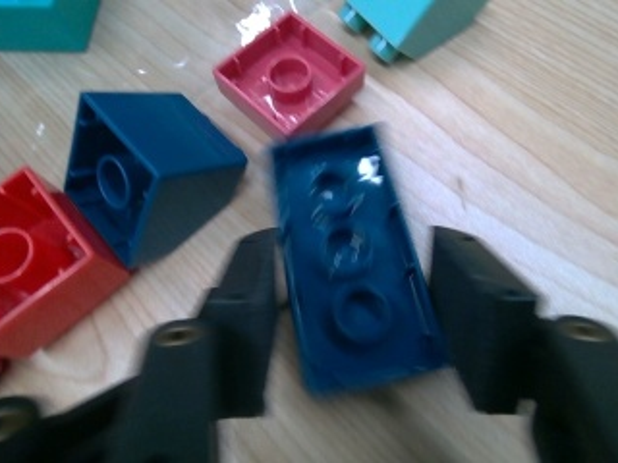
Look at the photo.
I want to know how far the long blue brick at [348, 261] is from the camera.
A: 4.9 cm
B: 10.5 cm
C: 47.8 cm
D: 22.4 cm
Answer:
B: 10.5 cm
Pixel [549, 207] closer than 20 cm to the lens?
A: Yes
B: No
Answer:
A: Yes
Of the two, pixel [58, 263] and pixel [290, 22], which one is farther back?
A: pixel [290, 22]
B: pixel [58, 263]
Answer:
A: pixel [290, 22]
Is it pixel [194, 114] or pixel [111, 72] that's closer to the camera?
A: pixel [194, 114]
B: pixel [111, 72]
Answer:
A: pixel [194, 114]
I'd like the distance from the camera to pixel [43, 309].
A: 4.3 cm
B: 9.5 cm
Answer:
B: 9.5 cm
